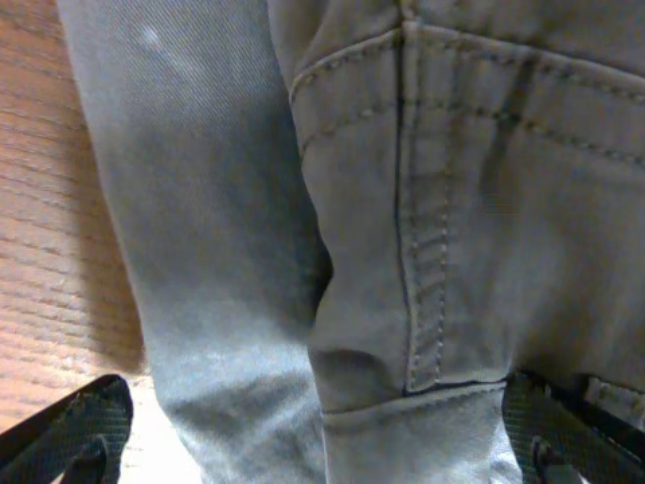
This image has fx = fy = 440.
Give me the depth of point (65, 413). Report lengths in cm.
7.2 centimetres
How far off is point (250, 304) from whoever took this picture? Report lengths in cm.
9.3 centimetres
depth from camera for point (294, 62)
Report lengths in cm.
7.8 centimetres
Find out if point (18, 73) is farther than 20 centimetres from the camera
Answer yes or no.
no
